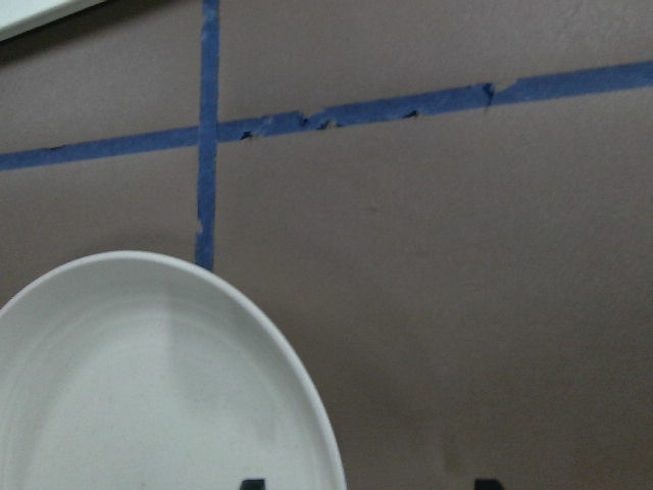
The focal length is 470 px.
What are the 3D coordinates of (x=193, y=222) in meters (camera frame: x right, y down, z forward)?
(-0.063, -0.010, 0.222)

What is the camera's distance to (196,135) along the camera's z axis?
226 mm

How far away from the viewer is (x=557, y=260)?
0.566ft

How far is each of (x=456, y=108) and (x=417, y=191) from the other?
37mm

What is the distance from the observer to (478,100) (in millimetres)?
187

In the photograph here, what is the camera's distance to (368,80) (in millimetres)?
203

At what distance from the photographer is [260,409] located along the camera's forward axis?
19.7 cm

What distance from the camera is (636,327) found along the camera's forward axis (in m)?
0.163

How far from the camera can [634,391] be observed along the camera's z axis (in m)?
0.161

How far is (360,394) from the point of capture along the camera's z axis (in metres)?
0.189

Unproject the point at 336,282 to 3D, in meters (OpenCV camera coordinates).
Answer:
(0.004, 0.016, 0.197)

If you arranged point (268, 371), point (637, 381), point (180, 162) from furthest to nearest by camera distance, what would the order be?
point (180, 162) → point (268, 371) → point (637, 381)

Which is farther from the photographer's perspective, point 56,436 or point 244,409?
point 56,436

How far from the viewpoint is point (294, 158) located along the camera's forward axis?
0.687ft

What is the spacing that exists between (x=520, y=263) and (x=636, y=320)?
0.137 feet

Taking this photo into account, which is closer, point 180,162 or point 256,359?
point 256,359

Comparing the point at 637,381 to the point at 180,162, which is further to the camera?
the point at 180,162

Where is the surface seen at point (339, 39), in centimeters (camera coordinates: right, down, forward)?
(0.5, -9.1, 20.9)

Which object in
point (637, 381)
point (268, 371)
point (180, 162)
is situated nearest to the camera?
point (637, 381)

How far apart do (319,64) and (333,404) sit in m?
0.147

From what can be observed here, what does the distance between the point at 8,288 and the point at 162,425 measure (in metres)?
0.120

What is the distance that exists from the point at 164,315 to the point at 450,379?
0.126m

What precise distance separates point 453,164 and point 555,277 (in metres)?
0.057
